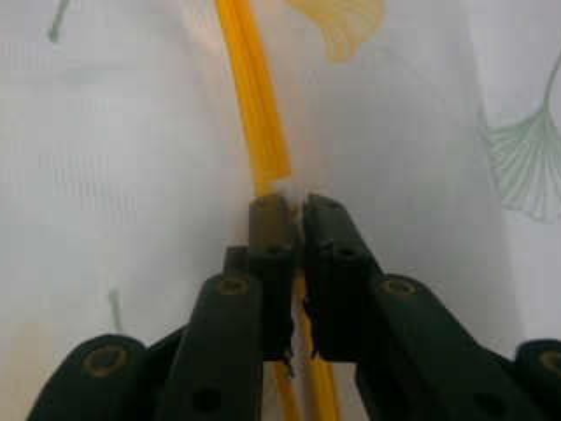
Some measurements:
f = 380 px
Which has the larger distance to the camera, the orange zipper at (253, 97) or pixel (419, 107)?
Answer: Pixel (419, 107)
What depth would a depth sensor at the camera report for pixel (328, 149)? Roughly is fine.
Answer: 11 cm
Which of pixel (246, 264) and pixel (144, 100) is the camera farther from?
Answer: Pixel (144, 100)
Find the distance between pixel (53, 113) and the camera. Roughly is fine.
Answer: 11 cm
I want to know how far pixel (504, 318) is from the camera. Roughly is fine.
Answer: 13 cm
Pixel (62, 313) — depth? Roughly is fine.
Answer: 10 cm
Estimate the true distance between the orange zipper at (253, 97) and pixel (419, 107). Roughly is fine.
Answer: 6 cm
